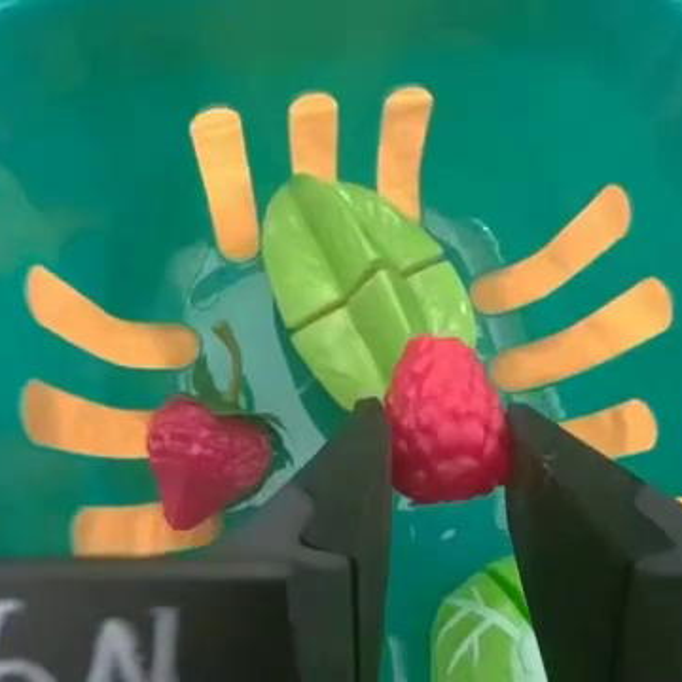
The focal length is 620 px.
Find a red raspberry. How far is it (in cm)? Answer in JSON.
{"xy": [446, 417], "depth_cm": 10.0}
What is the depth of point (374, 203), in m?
0.161
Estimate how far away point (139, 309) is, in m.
0.174
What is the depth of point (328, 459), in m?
0.081
